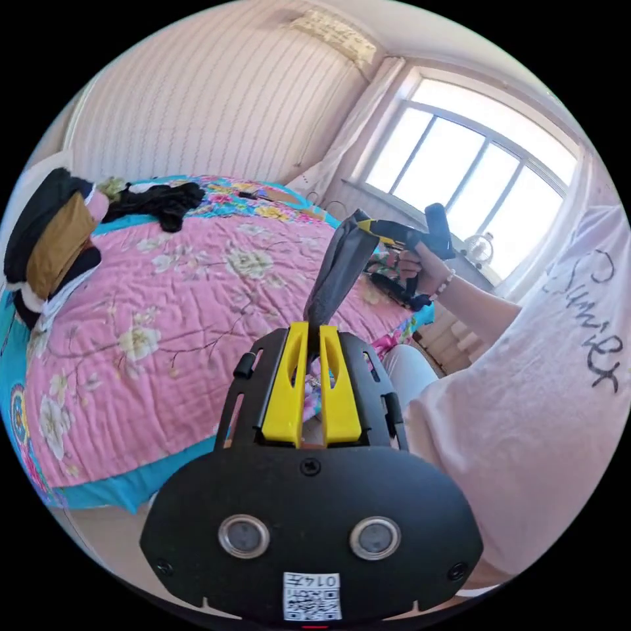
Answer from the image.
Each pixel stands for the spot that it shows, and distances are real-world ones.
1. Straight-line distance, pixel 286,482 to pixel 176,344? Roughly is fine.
43 cm.
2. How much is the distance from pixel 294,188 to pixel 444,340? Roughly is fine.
244 cm.
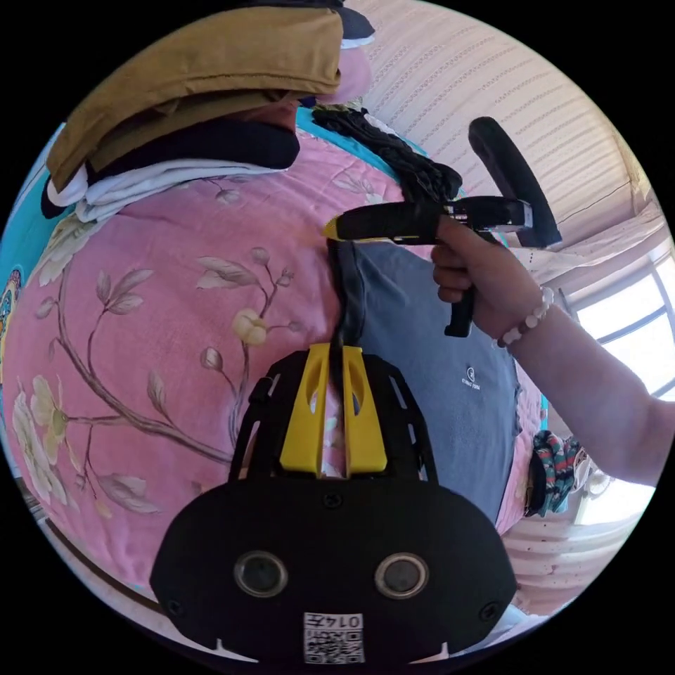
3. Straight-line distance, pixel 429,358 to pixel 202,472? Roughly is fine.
32 cm.
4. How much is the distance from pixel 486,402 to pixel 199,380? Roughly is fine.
51 cm.
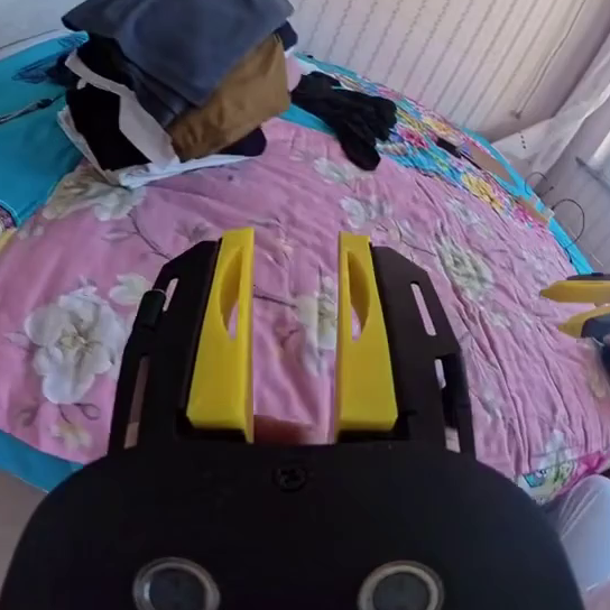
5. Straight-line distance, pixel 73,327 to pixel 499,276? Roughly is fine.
92 cm.
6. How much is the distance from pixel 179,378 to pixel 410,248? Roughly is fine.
70 cm.
